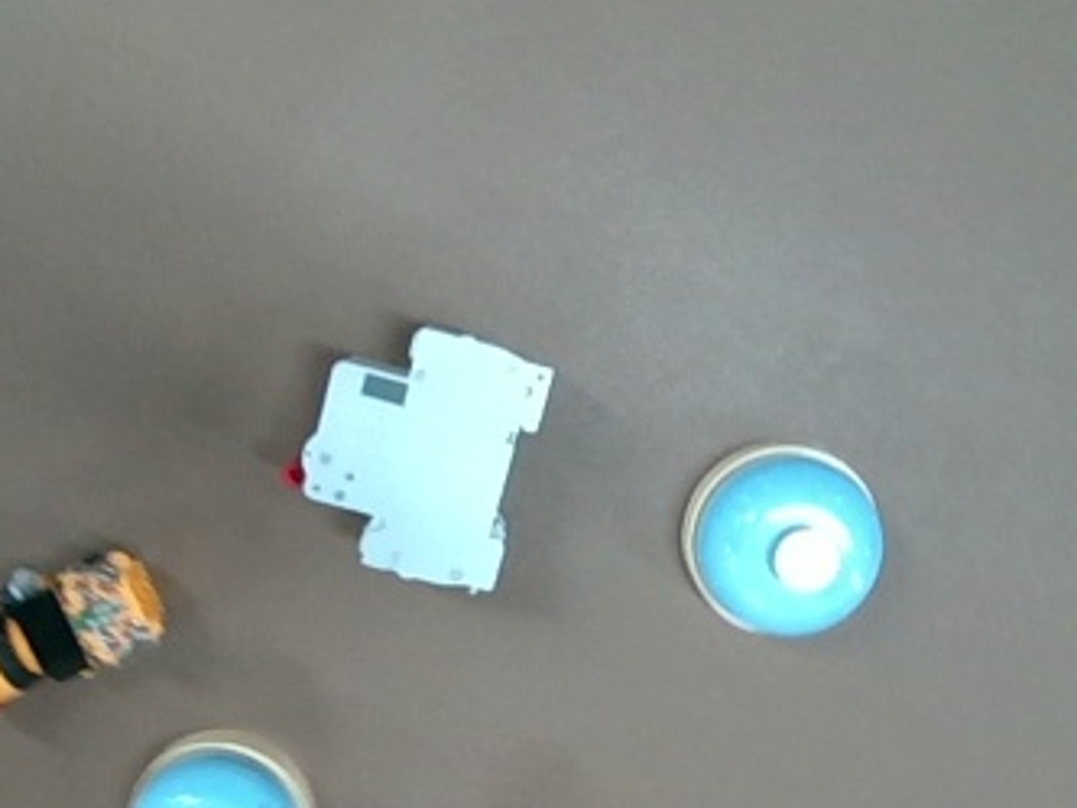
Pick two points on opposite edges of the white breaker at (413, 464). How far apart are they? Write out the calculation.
Physical span ~ 7.8 cm
Opposite edges: (383, 573), (450, 332)
Span in pixels = sqrt((450 - 383)**2 + (573 - 332)**2) = 250 px
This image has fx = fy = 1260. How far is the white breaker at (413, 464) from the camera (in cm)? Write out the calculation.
Distance from the camera = focal length * physical span / span in pixels = 1260 * 7.8 / 250 = 39.3 cm
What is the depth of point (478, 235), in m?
0.409
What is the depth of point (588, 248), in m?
0.408
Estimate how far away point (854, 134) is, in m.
0.398
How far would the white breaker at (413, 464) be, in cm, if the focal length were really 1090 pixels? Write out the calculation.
Distance from the camera = focal length * physical span / span in pixels = 1090 * 7.8 / 250 = 34.0 cm
